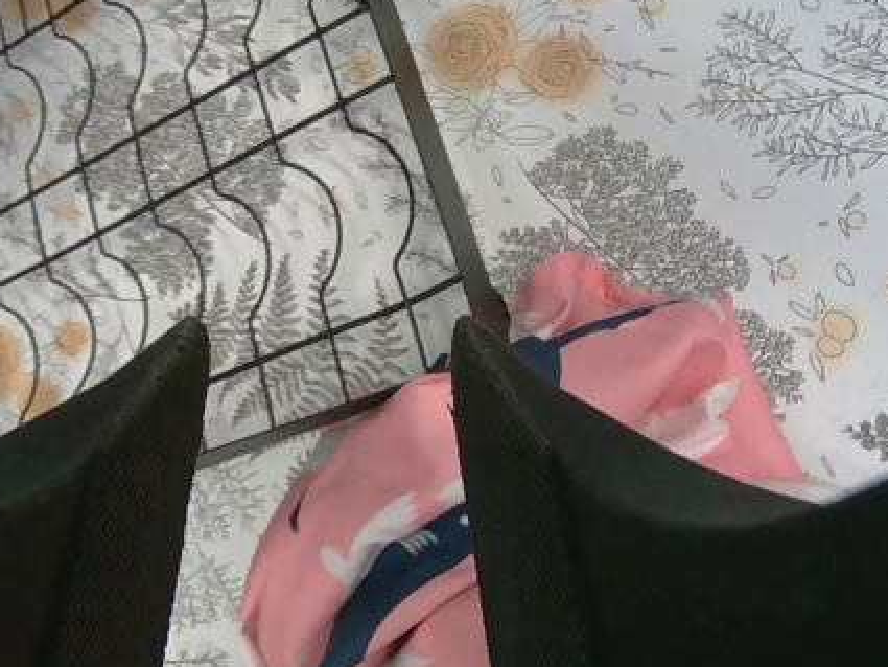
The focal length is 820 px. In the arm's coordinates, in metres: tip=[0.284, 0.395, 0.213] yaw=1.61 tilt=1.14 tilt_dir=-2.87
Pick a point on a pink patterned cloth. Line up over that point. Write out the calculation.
Pink patterned cloth: pixel (360, 605)
Going straight down, the gripper lands at: (554, 375)
Gap right in the picture ≈ -0.051 m
Gap up in the picture ≈ -0.075 m
Picture right, in the arm's axes = (cos(yaw), sin(yaw)) = (cos(1.61), sin(1.61)) = (-0.039, 0.999)
Picture up, in the arm's axes = (-sin(yaw), cos(yaw)) = (-0.999, -0.039)
Move = gap right × picture right + gap up × picture up = -0.051 × (-0.039, 0.999) + (-0.075) × (-0.999, -0.039) = (0.077, -0.048) m
Target = tip + move = (0.284, 0.395) + (0.077, -0.048) = (0.361, 0.347) m
Length of the move = √(0.077² + (-0.048)²) = 0.091 m
Lined up already (within 0.02 m)? 0.091 ≥ 0.02, so no
